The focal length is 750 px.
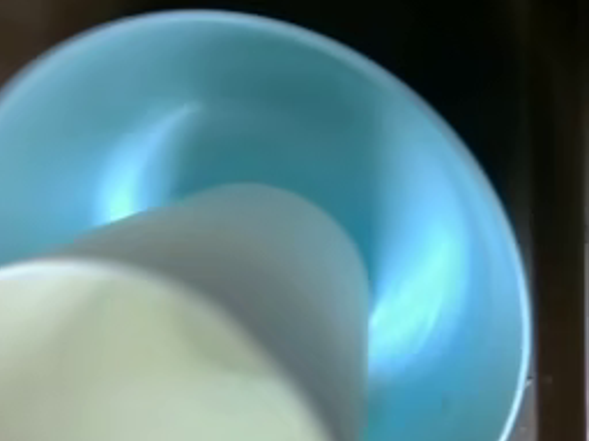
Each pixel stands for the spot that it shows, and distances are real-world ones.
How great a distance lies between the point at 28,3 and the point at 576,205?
0.141m

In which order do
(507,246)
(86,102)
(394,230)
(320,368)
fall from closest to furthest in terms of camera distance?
(320,368) < (507,246) < (86,102) < (394,230)

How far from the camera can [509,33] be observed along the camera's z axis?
0.164 metres

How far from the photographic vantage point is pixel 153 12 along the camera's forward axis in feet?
0.602

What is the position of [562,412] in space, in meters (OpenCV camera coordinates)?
(0.069, 0.049, 0.184)

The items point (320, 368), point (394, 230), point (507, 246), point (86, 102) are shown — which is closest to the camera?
point (320, 368)

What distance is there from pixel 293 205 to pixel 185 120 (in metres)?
0.034

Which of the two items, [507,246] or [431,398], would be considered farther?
[431,398]

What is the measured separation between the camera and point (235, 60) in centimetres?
15.8

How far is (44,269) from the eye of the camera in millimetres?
104

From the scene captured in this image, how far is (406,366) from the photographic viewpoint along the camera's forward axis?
0.605ft

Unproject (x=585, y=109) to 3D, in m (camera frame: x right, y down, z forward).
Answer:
(0.066, -0.025, 0.164)

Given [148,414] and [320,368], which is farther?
[148,414]

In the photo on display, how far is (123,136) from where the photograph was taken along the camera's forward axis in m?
0.179

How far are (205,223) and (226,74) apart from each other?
47mm

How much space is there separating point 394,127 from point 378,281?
4.1 cm

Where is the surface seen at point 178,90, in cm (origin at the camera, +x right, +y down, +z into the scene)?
(-2.5, -2.9, 17.1)

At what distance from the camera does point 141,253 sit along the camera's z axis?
0.108m

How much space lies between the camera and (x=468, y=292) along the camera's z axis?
6.73 inches

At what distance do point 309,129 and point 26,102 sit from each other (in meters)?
0.062

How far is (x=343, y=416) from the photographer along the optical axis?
11.0cm

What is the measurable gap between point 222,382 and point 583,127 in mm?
108

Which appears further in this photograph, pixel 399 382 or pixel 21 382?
pixel 399 382
